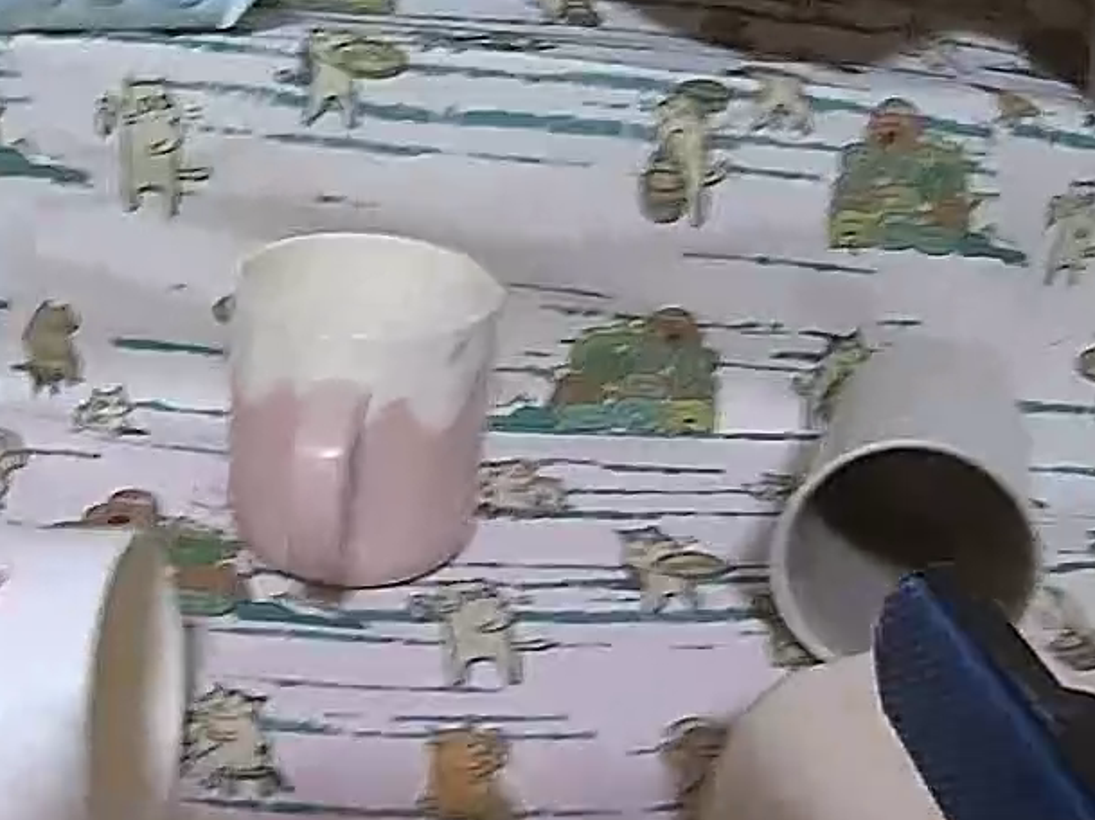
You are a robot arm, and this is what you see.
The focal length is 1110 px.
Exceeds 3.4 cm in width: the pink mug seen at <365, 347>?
yes

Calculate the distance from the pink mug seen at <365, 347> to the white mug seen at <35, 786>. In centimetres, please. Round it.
About 15 cm.

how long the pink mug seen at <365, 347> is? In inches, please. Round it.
It comes to about 5 in.

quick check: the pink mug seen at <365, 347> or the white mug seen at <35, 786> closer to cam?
Should be the white mug.

